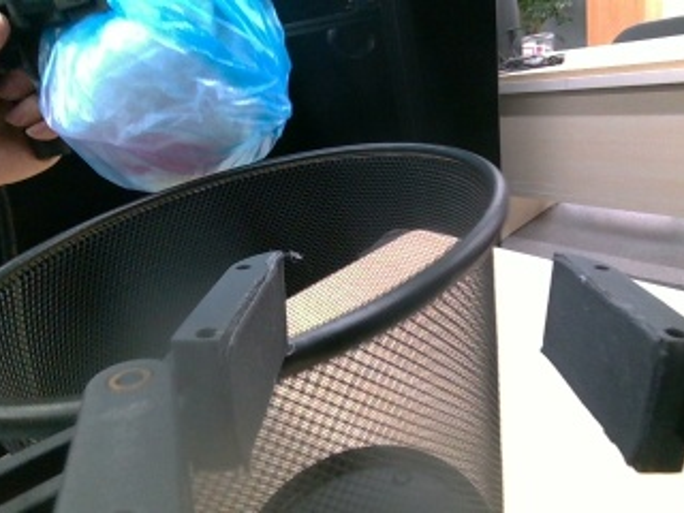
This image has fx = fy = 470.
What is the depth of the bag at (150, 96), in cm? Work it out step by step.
Real size ~ 14.4 cm
Opposite edges: (41, 96), (287, 96)
Size in the image = 287 - 41 = 246 px
Distance = focal length * real size / size in the image = 470 * 14.4 / 246 = 27.5 cm
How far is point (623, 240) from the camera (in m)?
1.908
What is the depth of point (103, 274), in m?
0.250
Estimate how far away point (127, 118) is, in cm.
26.2
